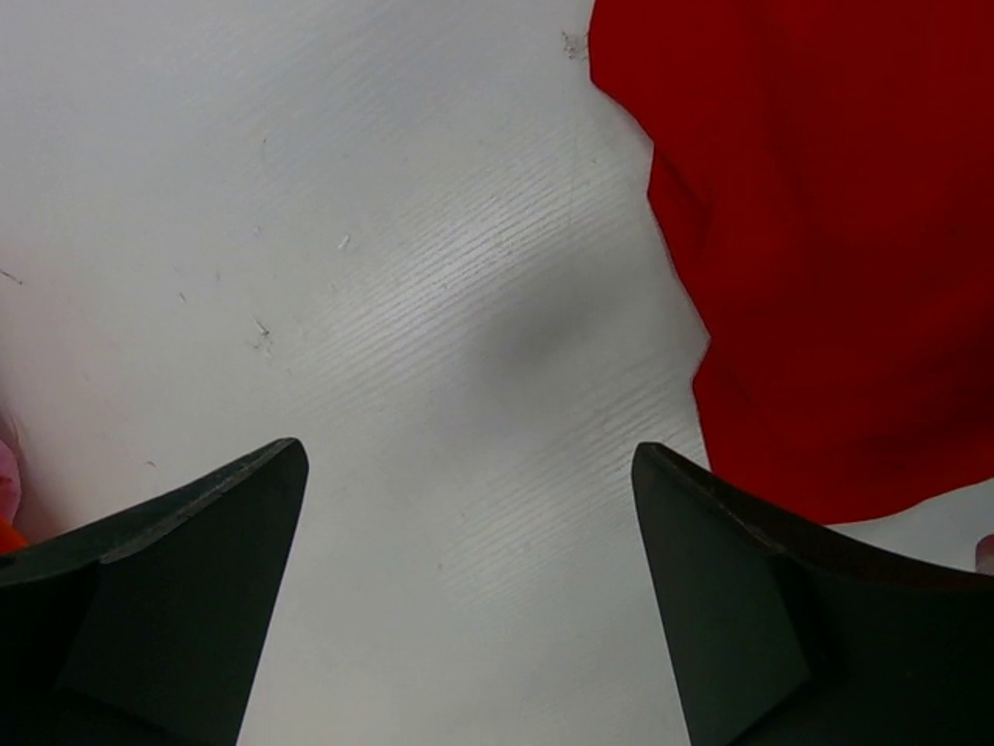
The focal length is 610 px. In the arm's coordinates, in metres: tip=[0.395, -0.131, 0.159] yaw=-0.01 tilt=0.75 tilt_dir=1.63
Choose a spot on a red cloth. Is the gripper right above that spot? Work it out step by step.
Red cloth: at (819, 131)
Spot straight below the gripper: (498, 378)
Offset right in the picture ≈ 0.130 m
Offset up in the picture ≈ 0.105 m
Picture right, in the arm's axes = (cos(yaw), sin(yaw)) = (cos(-0.01), sin(-0.01)) = (1.000, -0.010)
Picture up, in the arm's axes = (-sin(yaw), cos(yaw)) = (0.010, 1.000)
Move = offset right × picture right + offset up × picture up = 0.130 × (1.000, -0.010) + 0.105 × (0.010, 1.000) = (0.131, 0.104) m
New position = tip + move = (0.395, -0.131) + (0.131, 0.104) = (0.526, -0.027) m
Distance to move = √(0.131² + 0.104²) = 0.167 m
Lined up (within 0.02 m)? 0.167 ≥ 0.02, so no
